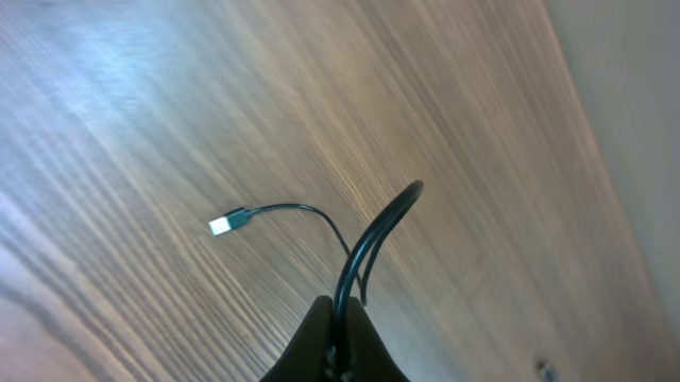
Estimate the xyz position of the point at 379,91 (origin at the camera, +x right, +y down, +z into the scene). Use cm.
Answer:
(3.8, -9.9, 33.9)

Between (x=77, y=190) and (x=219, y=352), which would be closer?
(x=77, y=190)

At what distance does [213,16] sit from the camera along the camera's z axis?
0.269m

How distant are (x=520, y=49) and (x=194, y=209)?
1.382 ft

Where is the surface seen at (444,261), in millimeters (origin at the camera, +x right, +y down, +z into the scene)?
(116, 78, 385)

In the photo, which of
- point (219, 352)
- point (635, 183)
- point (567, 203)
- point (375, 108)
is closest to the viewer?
point (219, 352)

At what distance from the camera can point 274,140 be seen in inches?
11.59

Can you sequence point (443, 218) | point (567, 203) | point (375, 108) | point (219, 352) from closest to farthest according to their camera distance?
1. point (219, 352)
2. point (375, 108)
3. point (443, 218)
4. point (567, 203)

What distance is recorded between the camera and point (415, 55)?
357mm

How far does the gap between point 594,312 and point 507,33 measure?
1.435 feet

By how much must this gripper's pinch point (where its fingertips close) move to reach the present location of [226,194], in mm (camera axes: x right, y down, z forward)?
(-91, -31, 184)

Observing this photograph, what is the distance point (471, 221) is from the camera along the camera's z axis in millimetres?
401

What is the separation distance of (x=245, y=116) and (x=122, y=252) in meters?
0.138

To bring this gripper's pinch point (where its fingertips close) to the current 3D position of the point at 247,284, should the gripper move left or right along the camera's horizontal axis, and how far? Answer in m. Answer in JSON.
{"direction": "left", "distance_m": 0.078}

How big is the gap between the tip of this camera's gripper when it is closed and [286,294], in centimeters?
22.2

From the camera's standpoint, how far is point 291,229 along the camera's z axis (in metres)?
0.304

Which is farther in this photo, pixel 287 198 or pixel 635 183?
pixel 635 183

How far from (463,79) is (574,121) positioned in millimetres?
216

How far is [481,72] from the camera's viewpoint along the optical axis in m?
0.400

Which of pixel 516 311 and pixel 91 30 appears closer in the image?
pixel 91 30

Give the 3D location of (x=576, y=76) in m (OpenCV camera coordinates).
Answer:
(0.333, -0.163, 0.481)

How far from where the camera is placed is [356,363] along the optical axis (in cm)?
6.0

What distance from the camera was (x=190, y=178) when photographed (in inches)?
10.48

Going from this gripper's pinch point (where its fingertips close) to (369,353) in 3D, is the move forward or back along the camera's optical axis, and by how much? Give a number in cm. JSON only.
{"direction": "back", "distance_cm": 3.3}

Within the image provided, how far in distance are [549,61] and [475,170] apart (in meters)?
0.200

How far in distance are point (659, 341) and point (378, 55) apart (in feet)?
2.408

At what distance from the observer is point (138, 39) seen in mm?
247
